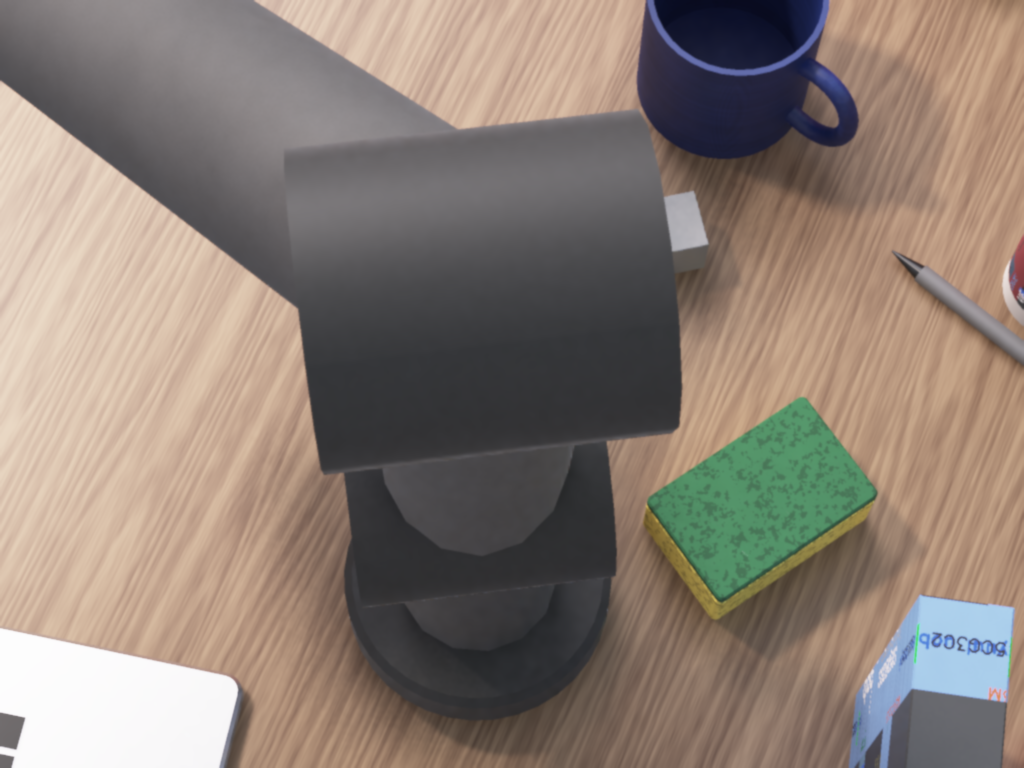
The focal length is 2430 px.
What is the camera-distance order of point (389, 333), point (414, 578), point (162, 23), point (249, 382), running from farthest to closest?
point (249, 382)
point (414, 578)
point (162, 23)
point (389, 333)

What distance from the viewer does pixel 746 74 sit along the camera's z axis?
116.8cm

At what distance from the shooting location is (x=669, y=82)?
120.4 centimetres

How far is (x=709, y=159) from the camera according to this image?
4.122 feet

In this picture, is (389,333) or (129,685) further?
(129,685)

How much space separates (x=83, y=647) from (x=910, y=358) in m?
0.432

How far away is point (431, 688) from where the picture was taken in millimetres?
1126

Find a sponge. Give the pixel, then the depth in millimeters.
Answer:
(758,507), 1151 millimeters

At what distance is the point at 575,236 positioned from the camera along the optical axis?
67.1cm

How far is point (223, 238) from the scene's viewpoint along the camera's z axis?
760 millimetres

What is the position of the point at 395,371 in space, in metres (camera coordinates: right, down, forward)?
(-0.032, -0.003, 0.672)

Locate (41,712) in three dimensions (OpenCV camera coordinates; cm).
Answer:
(-22.2, 15.5, 114.4)

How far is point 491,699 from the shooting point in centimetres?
112.5

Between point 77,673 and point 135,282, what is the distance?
206 millimetres

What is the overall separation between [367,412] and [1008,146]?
66.7 centimetres

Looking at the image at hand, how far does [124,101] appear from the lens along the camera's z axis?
2.578ft

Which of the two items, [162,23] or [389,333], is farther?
[162,23]

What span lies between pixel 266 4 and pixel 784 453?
0.372 metres
